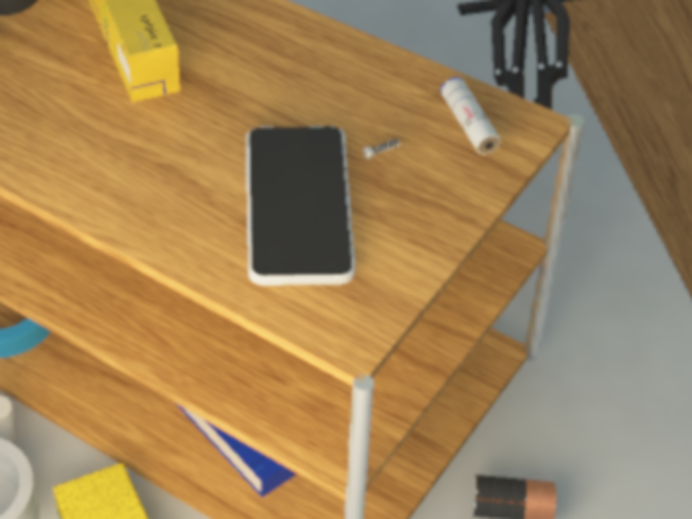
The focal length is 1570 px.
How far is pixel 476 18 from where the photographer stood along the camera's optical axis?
1.673m

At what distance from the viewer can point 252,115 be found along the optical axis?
1164 millimetres

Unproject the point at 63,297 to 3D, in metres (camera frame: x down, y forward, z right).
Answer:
(0.030, 1.213, -0.219)

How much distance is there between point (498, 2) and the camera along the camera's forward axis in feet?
4.616

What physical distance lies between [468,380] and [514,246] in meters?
0.139

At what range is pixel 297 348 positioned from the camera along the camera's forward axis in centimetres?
102.2

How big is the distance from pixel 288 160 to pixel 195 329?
16.3 cm

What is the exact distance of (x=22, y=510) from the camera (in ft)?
3.917

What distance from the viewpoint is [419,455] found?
4.237ft

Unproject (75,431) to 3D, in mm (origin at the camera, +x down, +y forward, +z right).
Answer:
(143, 1293, -223)

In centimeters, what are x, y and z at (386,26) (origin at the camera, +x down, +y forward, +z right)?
(-24.5, 166.1, 4.2)

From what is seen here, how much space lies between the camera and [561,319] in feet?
4.606

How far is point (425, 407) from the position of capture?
45.63 inches

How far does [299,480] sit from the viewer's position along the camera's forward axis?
4.166 ft
